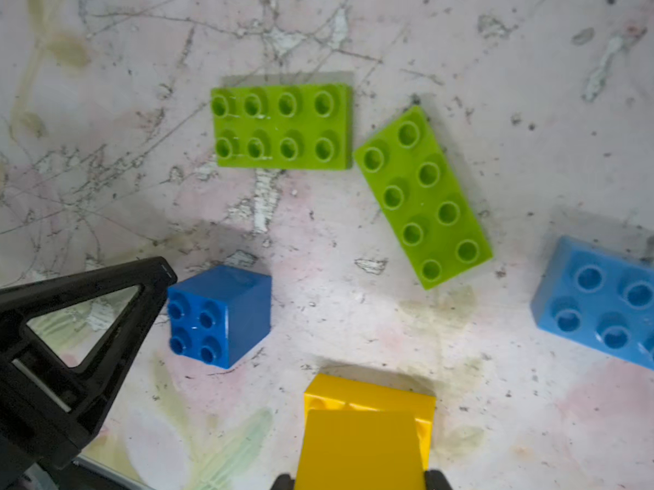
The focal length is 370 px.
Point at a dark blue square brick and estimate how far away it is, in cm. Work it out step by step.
Pixel: (218, 303)
Opposite edges: (168, 315), (269, 318)
Apparent size = √((269 − 168)² + (318 − 315)²) = 101 px
Real size ≈ 4.7 cm
Depth = focal length × real size ÷ apparent size = 370 × 4.7 ÷ 101 = 17.2 cm
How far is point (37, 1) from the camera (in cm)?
18.9
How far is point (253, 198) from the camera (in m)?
0.184
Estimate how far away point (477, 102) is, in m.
0.143
